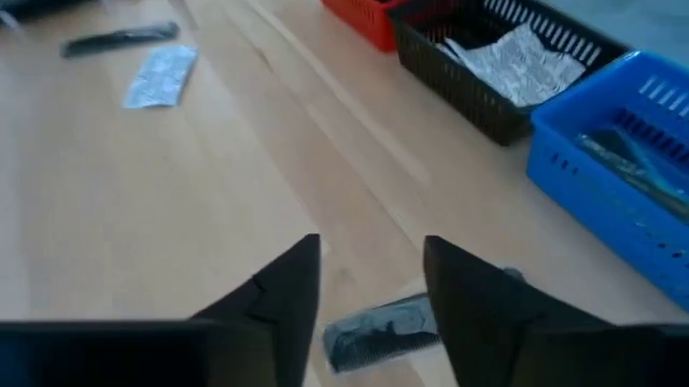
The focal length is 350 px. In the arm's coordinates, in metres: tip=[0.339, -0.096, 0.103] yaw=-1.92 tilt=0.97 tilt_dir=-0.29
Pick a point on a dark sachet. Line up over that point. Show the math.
Dark sachet: at (379, 325)
Where the gripper would land: (378, 335)
Gap right in the image ≈ 0.000 m
Gap up in the image ≈ 0.005 m
Image right, in the arm's axes = (cos(yaw), sin(yaw)) = (cos(-1.92), sin(-1.92)) = (-0.342, -0.940)
Image up, in the arm's axes = (-sin(yaw), cos(yaw)) = (0.940, -0.342)
Move = gap right * image right + gap up * image up = 0.000 * (-0.342, -0.940) + 0.005 * (0.940, -0.342) = (0.005, -0.002) m
New position = tip + move = (0.339, -0.096) + (0.005, -0.002) = (0.344, -0.098) m
Length of the move = sqrt(0.005^2 + (-0.002)^2) = 0.005 m
Already lined up (within 0.02 m)? 0.005 < 0.02, so yes
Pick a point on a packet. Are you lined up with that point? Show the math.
Packet: at (162, 74)
Where the gripper would land: (378, 335)
Gap right in the image ≈ -0.204 m
Gap up in the image ≈ 0.249 m
Image right, in the arm's axes = (cos(yaw), sin(yaw)) = (cos(-1.92), sin(-1.92)) = (-0.342, -0.940)
Image up, in the arm's axes = (-sin(yaw), cos(yaw)) = (0.940, -0.342)
Move = gap right * image right + gap up * image up = -0.204 * (-0.342, -0.940) + 0.249 * (0.940, -0.342) = (0.304, 0.107) m
New position = tip + move = (0.339, -0.096) + (0.304, 0.107) = (0.643, 0.011) m
Length of the move = sqrt(0.304^2 + 0.107^2) = 0.322 m
Lined up (within 0.02 m)? 0.322 >= 0.02, so no
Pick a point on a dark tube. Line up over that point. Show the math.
Dark tube: at (118, 40)
Where the gripper would land: (378, 335)
Gap right in the image ≈ -0.275 m
Gap up in the image ≈ 0.318 m
Image right, in the arm's axes = (cos(yaw), sin(yaw)) = (cos(-1.92), sin(-1.92)) = (-0.342, -0.940)
Image up, in the arm's axes = (-sin(yaw), cos(yaw)) = (0.940, -0.342)
Move = gap right * image right + gap up * image up = -0.275 * (-0.342, -0.940) + 0.318 * (0.940, -0.342) = (0.393, 0.150) m
New position = tip + move = (0.339, -0.096) + (0.393, 0.150) = (0.732, 0.054) m
Length of the move = sqrt(0.393^2 + 0.150^2) = 0.421 m
Already lined up (within 0.02 m)? 0.421 >= 0.02, so no
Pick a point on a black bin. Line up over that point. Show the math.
Black bin: at (497, 66)
Where the gripper would land: (378, 335)
Gap right in the image ≈ 0.117 m
Gap up in the image ≈ 0.218 m
Image right, in the arm's axes = (cos(yaw), sin(yaw)) = (cos(-1.92), sin(-1.92)) = (-0.342, -0.940)
Image up, in the arm's axes = (-sin(yaw), cos(yaw)) = (0.940, -0.342)
Move = gap right * image right + gap up * image up = 0.117 * (-0.342, -0.940) + 0.218 * (0.940, -0.342) = (0.165, -0.185) m
New position = tip + move = (0.339, -0.096) + (0.165, -0.185) = (0.504, -0.281) m
Length of the move = sqrt(0.165^2 + (-0.185)^2) = 0.248 m
Already lined up (within 0.02 m)? 0.248 >= 0.02, so no
